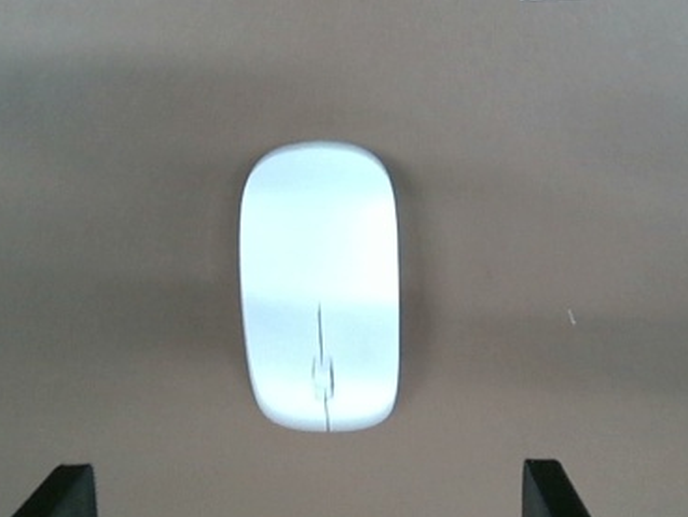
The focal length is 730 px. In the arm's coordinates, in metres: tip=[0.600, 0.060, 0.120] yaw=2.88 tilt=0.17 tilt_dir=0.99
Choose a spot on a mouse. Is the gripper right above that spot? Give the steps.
Mouse: pixel (319, 284)
Where the gripper would land: (346, 293)
Error right in the picture ≈ -0.010 m
Error up in the picture ≈ 0.003 m
Picture right, in the arm's axes = (cos(yaw), sin(yaw)) = (cos(2.88), sin(2.88)) = (-0.966, 0.259)
Picture up, in the arm's axes = (-sin(yaw), cos(yaw)) = (-0.259, -0.966)
Move = error right × picture right + error up × picture up = -0.010 × (-0.966, 0.259) + 0.003 × (-0.259, -0.966) = (0.009, -0.005) m
Goal = tip + move = (0.600, 0.060) + (0.009, -0.005) = (0.609, 0.055) m
Length of the move = √(0.009² + (-0.005)²) = 0.010 m
Lined up (within 0.02 m)? 0.010 < 0.02, so yes
